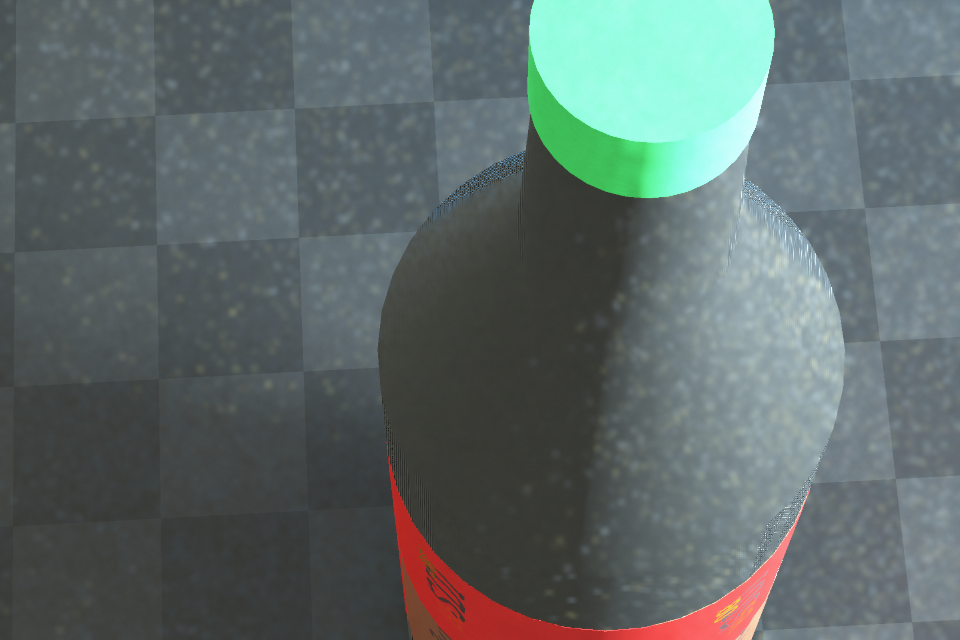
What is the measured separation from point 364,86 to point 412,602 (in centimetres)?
17.0

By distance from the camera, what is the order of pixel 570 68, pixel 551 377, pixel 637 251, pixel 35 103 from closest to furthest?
pixel 570 68
pixel 637 251
pixel 551 377
pixel 35 103

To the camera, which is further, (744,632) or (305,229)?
(305,229)

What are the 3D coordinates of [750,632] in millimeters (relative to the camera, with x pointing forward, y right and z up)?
(529, 54, -62)

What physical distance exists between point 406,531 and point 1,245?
20.0 cm

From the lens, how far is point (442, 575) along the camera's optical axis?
468 millimetres

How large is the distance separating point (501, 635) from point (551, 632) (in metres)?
0.018

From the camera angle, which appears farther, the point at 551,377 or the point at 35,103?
the point at 35,103

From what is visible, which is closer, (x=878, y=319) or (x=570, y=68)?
(x=570, y=68)

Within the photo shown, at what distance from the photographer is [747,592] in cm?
47.0

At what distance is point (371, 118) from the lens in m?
0.653

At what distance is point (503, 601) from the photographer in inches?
17.85

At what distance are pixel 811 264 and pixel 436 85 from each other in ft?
0.791

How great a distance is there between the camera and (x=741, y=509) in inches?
16.45

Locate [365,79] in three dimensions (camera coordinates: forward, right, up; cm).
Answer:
(65.7, -2.8, 5.9)

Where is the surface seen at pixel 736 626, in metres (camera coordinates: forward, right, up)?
(0.495, 0.048, -0.057)

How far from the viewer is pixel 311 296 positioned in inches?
25.07

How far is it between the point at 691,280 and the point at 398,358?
7.1 cm

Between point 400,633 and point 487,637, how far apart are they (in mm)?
127

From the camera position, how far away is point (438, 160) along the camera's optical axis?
2.130 feet

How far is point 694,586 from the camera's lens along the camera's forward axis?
0.437 m

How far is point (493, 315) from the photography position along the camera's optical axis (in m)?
0.395

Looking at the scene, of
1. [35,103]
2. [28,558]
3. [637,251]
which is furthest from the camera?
[35,103]
